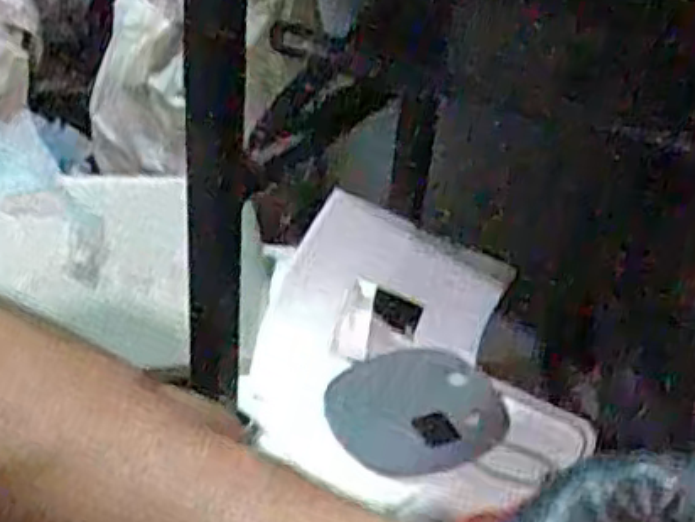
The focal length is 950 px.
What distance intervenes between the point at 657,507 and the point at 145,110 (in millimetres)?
913

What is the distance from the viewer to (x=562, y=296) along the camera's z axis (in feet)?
3.230

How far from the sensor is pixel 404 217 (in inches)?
38.09

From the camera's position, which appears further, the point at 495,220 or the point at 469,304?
the point at 469,304

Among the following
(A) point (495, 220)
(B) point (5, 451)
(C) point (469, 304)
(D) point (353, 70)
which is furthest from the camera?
(C) point (469, 304)

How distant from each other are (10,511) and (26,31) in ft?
3.497

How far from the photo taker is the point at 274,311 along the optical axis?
3.521ft

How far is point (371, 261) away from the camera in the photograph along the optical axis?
1014 mm

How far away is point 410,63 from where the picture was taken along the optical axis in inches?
24.72

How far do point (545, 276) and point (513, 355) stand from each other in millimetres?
115

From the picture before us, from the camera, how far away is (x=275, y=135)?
73.7 centimetres

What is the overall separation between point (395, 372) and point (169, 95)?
0.398m

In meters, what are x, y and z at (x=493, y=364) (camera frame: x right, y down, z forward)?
(0.159, 0.113, 1.055)

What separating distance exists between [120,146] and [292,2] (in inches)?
26.00

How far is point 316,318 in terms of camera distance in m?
1.067

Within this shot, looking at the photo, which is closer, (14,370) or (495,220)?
(14,370)

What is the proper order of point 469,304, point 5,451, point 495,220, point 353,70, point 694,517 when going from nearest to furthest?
point 694,517
point 5,451
point 353,70
point 495,220
point 469,304

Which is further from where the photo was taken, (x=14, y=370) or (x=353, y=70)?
(x=353, y=70)

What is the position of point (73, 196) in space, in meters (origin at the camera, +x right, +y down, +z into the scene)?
(-0.275, -0.065, 0.937)

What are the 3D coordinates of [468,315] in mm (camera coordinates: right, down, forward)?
(127, 57, 1021)

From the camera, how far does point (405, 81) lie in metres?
0.652

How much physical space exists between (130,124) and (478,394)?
1.663ft

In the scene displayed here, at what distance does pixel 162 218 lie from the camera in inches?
37.05
